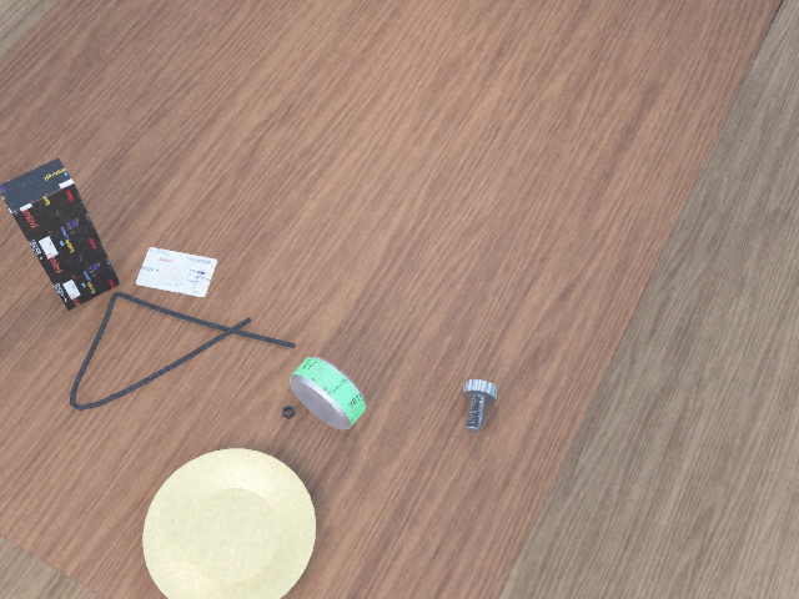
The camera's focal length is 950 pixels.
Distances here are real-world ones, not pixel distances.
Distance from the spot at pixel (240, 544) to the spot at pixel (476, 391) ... 0.298 metres
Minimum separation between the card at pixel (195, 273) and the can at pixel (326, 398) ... 0.170 metres
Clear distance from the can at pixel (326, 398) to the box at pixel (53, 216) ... 0.255 metres
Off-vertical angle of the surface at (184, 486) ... 66°
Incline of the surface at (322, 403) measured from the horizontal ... 89°
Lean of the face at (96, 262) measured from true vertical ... 0°
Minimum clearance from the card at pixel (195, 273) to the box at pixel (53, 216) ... 0.018 metres
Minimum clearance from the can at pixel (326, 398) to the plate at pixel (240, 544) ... 0.067 metres
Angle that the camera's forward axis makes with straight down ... 29°
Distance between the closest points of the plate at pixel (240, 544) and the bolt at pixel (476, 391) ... 0.183 metres
